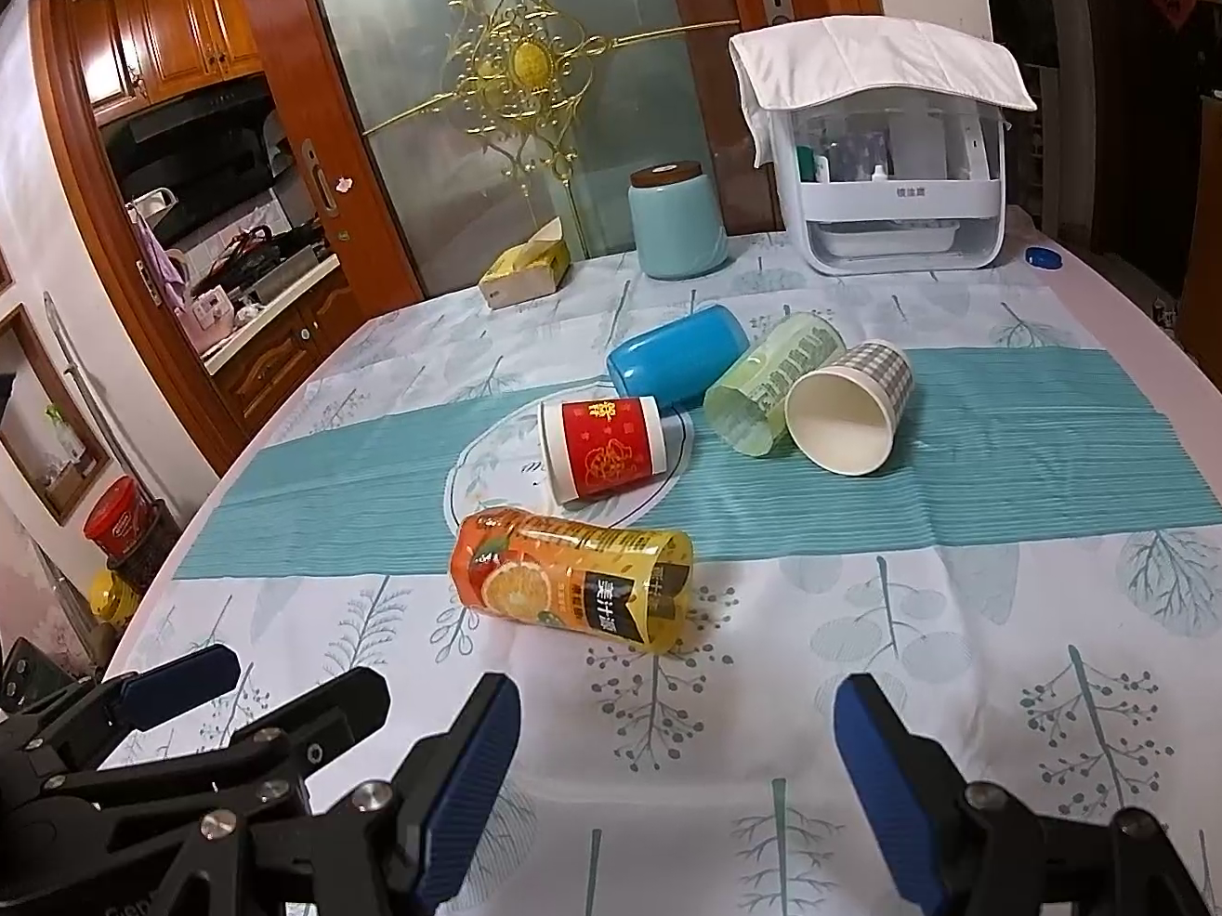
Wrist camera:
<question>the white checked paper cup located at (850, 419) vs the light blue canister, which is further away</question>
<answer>The light blue canister</answer>
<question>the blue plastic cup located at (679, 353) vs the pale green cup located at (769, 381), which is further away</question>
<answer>The blue plastic cup</answer>
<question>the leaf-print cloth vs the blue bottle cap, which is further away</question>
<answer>The blue bottle cap</answer>
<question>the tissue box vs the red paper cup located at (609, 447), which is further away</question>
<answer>The tissue box</answer>
